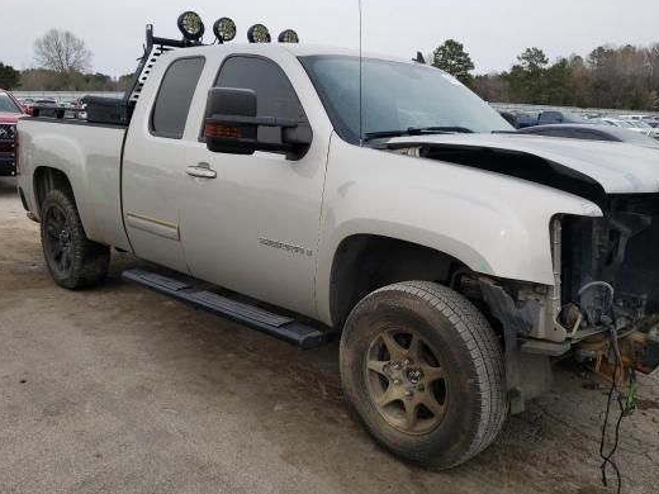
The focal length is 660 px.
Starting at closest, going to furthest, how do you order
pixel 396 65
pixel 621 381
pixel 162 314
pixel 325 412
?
pixel 621 381 → pixel 325 412 → pixel 396 65 → pixel 162 314

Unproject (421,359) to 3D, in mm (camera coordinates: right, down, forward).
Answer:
(408, 497, 2889)

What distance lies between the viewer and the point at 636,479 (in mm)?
2888

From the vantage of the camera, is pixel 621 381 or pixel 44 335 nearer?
pixel 621 381

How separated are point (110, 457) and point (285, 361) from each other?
4.65ft

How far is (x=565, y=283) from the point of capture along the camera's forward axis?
8.63 feet

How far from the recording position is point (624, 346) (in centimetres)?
281

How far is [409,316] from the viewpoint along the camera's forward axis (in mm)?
2793

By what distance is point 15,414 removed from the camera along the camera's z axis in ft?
11.2

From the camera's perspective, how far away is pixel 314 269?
10.9ft

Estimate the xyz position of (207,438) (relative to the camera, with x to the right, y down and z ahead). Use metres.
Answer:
(-0.59, 0.93, 3.20)

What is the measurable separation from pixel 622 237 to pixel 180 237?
2567mm

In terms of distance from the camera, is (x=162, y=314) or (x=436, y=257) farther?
(x=162, y=314)

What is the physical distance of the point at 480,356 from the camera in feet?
8.56

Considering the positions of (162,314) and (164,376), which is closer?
(164,376)

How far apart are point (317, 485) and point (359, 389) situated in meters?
0.50

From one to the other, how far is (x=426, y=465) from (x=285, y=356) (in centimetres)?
159

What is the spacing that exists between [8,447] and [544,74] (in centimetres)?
8117

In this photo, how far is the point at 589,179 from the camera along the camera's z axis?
2.43m

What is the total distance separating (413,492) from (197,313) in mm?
2768

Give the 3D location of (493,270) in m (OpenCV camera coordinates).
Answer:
(0.63, 0.09, 2.50)

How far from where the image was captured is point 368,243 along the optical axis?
3.15 meters

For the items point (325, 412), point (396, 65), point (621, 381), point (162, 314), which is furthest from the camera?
point (162, 314)
